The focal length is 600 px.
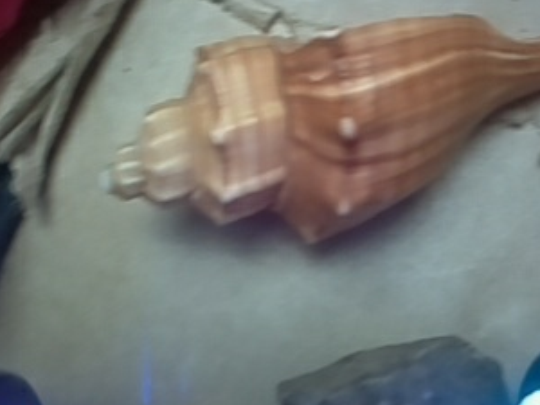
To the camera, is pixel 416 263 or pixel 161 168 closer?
pixel 161 168

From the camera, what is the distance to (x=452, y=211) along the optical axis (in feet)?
0.321

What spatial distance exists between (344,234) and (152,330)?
0.119 feet

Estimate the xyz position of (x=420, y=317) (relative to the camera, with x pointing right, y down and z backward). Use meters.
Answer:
(0.024, 0.019, -0.096)

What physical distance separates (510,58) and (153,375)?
0.243 ft

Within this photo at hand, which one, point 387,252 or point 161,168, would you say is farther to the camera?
point 387,252

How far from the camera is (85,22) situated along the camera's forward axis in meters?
0.100

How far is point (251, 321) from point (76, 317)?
0.101ft

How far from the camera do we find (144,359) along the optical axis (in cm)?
10.0

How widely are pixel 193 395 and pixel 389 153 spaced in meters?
0.053

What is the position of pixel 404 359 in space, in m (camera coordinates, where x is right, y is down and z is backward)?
(0.020, 0.023, -0.088)

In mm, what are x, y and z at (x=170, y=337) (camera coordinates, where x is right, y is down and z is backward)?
(-17, 23, -100)

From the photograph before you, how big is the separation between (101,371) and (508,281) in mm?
69

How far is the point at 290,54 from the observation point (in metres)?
0.075

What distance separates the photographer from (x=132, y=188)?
0.079m

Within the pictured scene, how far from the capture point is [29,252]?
4.10 inches

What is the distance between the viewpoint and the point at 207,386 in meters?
0.098

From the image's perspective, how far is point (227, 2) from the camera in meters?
0.105

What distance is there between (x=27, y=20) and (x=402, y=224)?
7.5 centimetres

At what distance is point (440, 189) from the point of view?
98 millimetres

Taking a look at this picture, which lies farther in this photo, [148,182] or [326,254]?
[326,254]
